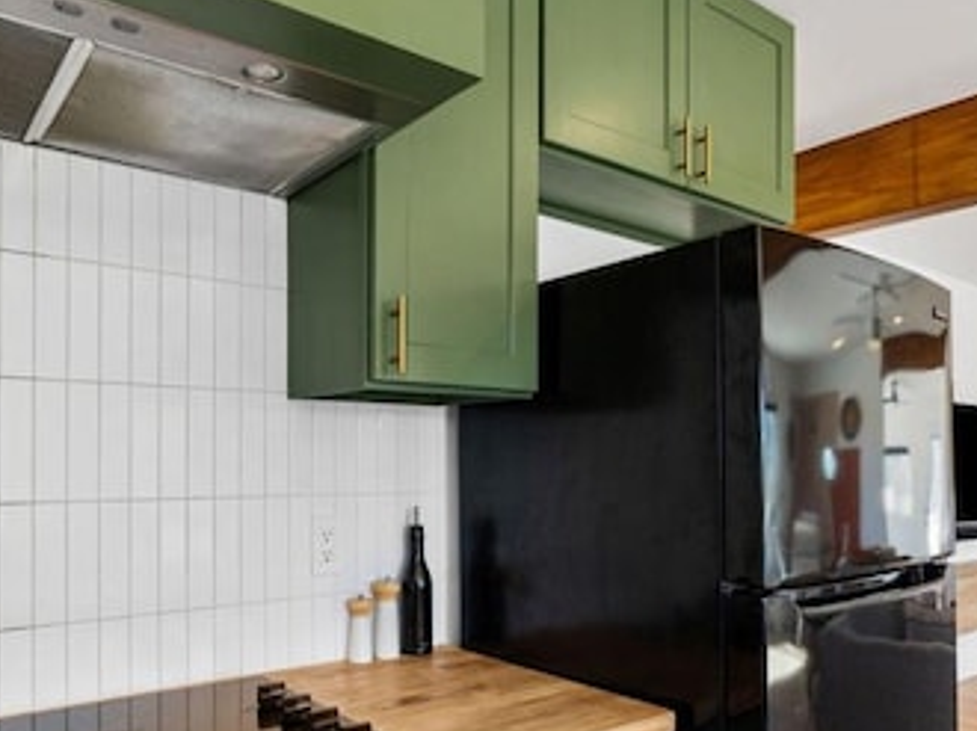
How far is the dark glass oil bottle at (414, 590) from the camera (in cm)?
185.3
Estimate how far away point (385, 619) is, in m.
1.810
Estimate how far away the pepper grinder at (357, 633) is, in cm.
177.6
